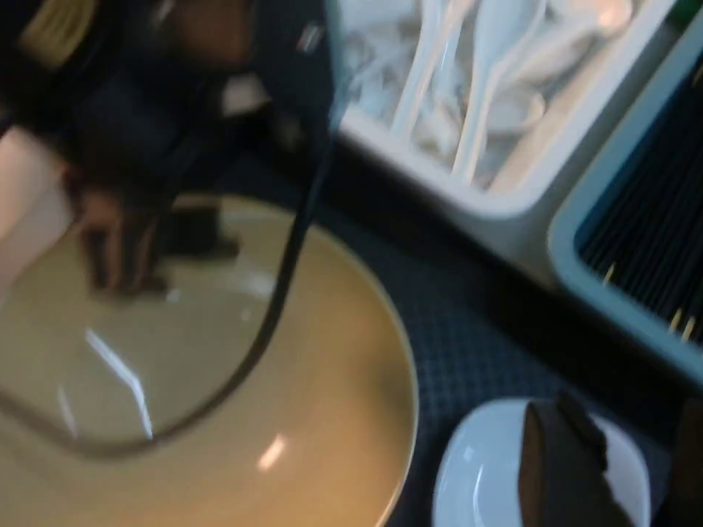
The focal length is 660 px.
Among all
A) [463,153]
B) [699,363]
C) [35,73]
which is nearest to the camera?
[35,73]

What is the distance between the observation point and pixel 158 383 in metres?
0.409

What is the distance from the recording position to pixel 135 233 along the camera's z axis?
0.814ft

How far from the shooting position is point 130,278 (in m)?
0.258

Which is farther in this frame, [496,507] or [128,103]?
[496,507]

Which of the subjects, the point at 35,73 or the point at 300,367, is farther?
the point at 300,367

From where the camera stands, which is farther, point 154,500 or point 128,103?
point 154,500

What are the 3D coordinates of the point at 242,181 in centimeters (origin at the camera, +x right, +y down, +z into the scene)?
(-7.5, -5.7, 46.3)

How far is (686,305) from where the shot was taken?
45.4cm

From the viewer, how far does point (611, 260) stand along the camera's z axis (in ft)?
1.515

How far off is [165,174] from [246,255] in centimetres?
17.4

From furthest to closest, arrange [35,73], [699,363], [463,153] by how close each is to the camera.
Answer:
[463,153], [699,363], [35,73]

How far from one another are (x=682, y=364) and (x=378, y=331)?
16.8cm

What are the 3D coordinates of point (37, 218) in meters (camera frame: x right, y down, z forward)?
(-0.205, -0.029, 0.446)

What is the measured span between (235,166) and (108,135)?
245mm

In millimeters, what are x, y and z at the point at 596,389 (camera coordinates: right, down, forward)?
(164, 84, 439)

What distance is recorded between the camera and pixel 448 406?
42.9 centimetres

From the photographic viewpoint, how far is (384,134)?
0.382 m

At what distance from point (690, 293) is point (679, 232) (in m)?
0.045

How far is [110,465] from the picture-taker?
0.393 metres

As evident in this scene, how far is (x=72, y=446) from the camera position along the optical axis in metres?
0.387

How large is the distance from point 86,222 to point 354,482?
0.680 feet

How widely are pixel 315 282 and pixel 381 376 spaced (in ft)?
0.223
